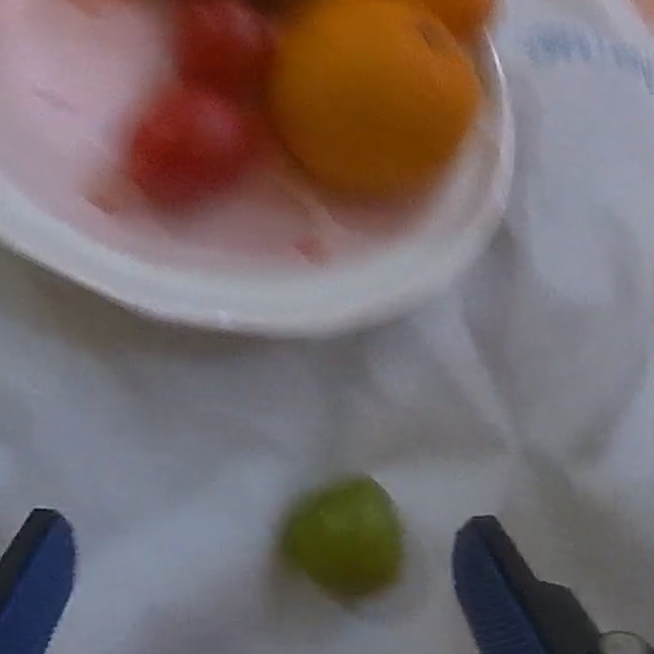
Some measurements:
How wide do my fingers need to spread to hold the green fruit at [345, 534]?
That'd be about 3.0 cm.

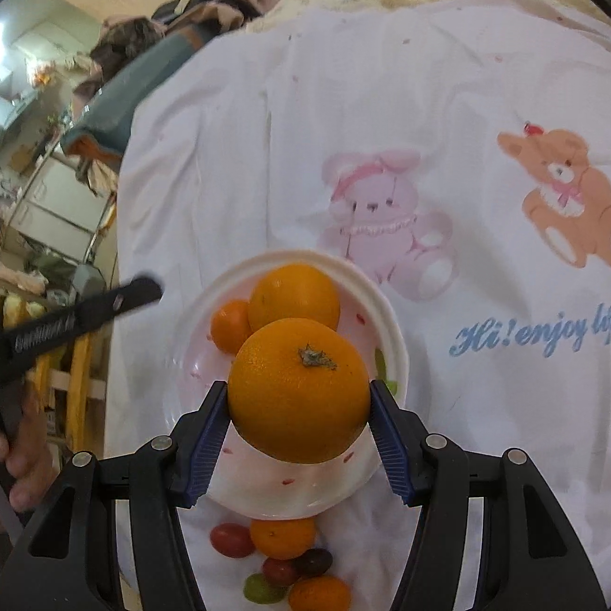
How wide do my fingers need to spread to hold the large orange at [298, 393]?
That'd be about 5.6 cm.

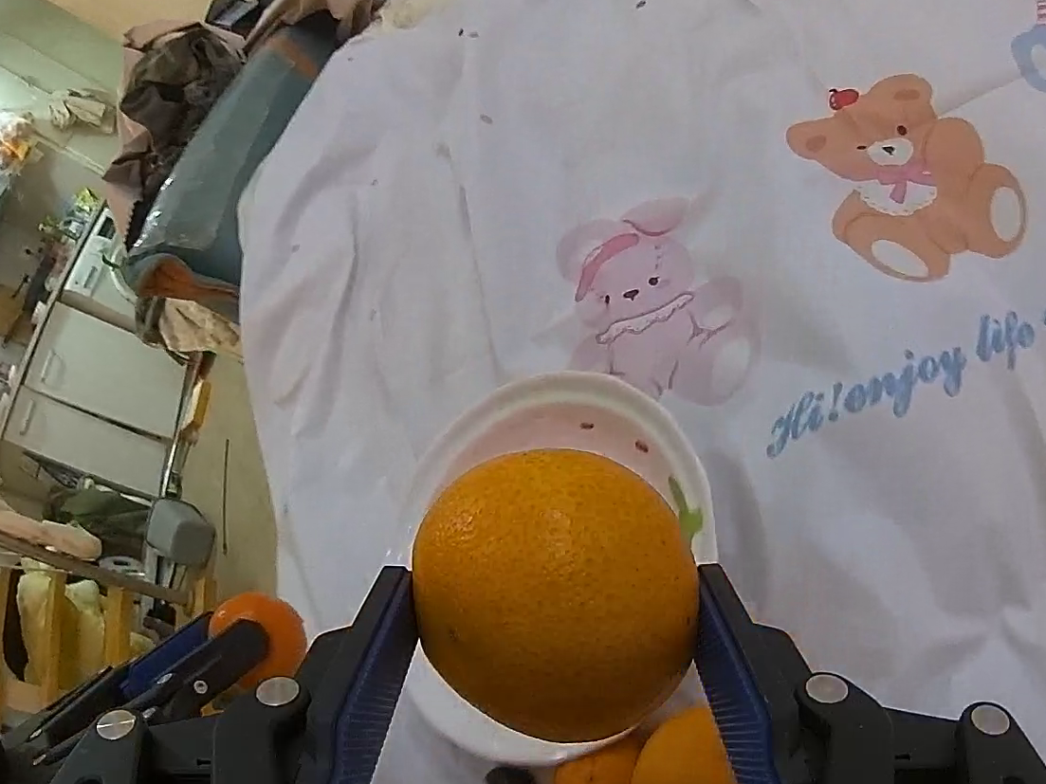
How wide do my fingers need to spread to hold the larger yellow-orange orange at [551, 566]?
That'd be about 5.3 cm.

